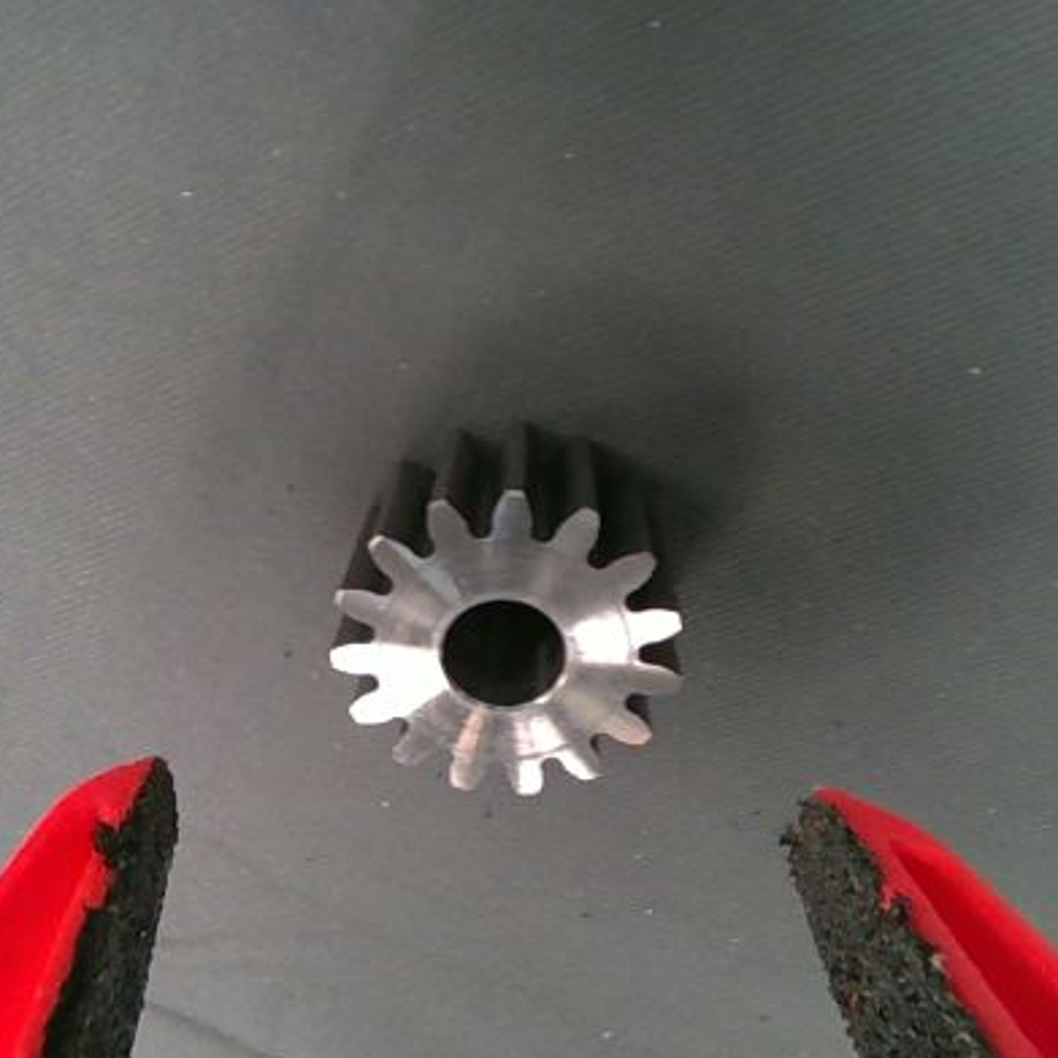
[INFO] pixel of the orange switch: Not in frame.
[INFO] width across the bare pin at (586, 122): No bare pin in this image.
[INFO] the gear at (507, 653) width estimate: 3.9cm.
